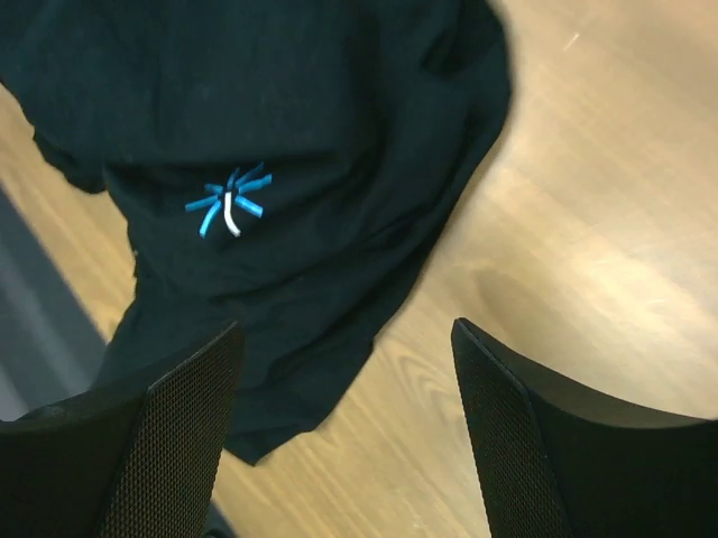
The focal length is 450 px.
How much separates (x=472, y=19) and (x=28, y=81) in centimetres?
26.1

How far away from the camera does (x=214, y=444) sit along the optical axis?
12.4 centimetres

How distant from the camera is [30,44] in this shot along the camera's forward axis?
259mm

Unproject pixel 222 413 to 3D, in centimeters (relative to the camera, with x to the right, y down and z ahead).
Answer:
(-4.1, 4.2, 13.0)

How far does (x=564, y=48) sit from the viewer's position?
230 mm

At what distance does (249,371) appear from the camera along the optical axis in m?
0.288

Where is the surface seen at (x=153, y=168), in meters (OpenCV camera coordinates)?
(-0.120, -0.060, 0.253)

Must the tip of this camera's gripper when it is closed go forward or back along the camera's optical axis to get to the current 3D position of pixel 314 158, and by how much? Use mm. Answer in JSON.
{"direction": "forward", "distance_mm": 79}

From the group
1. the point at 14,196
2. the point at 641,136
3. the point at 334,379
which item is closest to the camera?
the point at 641,136

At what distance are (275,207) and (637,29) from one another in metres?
0.203

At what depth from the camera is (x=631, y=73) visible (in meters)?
0.220

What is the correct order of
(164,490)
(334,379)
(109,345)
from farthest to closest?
(109,345), (334,379), (164,490)

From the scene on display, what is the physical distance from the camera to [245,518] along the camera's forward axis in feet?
1.023

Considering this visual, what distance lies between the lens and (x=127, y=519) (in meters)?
0.079

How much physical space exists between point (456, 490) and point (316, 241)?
167 mm

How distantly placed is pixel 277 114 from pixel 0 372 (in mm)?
372

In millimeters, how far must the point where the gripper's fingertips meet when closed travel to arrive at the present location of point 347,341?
128

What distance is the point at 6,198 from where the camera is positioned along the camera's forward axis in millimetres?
388

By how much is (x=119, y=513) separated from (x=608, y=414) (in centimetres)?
8.5

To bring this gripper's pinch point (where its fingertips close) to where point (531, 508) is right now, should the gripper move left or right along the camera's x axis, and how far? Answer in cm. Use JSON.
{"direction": "right", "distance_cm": 3.7}

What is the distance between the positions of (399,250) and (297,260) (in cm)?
5.7

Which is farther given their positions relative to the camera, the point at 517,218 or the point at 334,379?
the point at 334,379

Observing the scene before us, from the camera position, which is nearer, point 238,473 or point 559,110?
point 559,110

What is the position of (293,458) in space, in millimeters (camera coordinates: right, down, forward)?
(-46, 126, 297)

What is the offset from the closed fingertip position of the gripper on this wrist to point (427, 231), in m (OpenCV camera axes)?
(0.043, -0.042, 0.100)

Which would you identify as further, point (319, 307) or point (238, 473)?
point (238, 473)

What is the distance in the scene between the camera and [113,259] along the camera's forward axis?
347 mm
